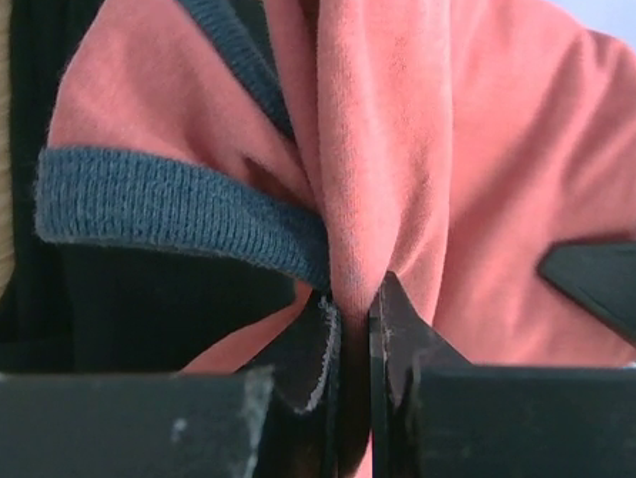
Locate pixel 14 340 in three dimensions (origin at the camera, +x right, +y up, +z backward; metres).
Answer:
(-0.099, -0.033, -0.195)

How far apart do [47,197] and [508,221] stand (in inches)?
5.64

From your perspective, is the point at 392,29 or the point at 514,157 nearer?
the point at 392,29

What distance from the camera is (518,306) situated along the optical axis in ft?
0.654

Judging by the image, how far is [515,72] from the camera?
0.184 metres

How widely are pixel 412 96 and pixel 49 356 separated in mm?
149

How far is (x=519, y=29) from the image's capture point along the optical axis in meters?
0.181

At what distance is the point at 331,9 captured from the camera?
11.8 cm

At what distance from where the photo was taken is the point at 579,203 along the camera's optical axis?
196 millimetres

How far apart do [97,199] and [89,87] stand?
26 mm

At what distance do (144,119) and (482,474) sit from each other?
0.110 m

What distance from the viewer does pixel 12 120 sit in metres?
0.203

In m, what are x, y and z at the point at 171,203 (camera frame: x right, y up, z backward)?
(-0.029, 0.007, -0.117)

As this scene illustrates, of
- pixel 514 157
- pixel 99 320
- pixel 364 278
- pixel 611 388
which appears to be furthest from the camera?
pixel 99 320

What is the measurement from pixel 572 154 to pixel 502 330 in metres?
0.069

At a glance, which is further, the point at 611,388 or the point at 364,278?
the point at 364,278

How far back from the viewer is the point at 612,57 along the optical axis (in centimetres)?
19.2

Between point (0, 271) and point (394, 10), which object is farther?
point (0, 271)

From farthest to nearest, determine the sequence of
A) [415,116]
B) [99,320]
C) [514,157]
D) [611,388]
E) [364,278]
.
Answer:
1. [99,320]
2. [514,157]
3. [415,116]
4. [364,278]
5. [611,388]

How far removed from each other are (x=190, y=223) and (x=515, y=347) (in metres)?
0.136

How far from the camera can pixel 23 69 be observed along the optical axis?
0.669 ft

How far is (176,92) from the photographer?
12.6 centimetres

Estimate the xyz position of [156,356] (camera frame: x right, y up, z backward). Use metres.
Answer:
(-0.062, -0.045, -0.225)
